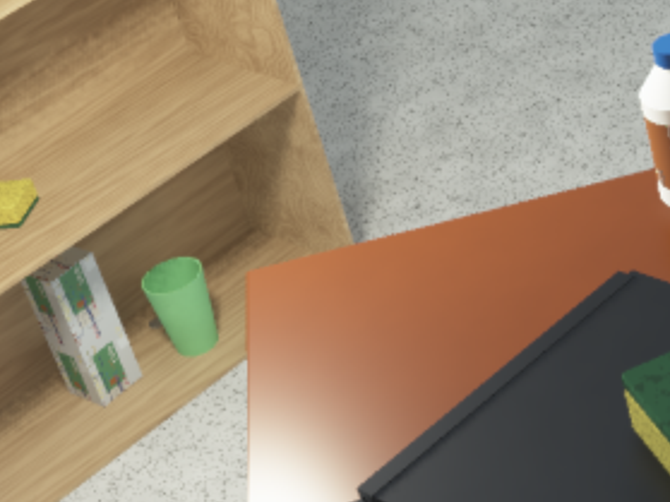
- What distance separates the point at (243,205) from the camera?
- About 2.70 meters.
- How far are the point at (104,99) and the point at (606,397) from each other?
- About 1.85 meters.
- what depth is the point at (512,210) at
- About 1.42 meters.
- Which of the point at (347,106) and the point at (661,166) is at the front, depth-wise?
- The point at (661,166).
